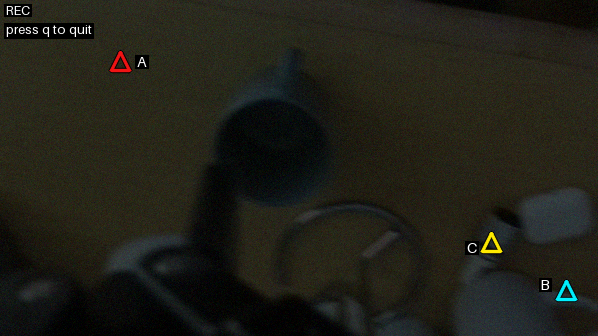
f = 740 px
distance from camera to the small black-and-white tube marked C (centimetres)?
63.5 cm.
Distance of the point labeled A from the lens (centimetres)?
60.7 cm.
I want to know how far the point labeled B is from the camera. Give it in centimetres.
69.2 cm.
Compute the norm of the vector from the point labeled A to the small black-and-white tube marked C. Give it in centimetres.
34.5 cm.
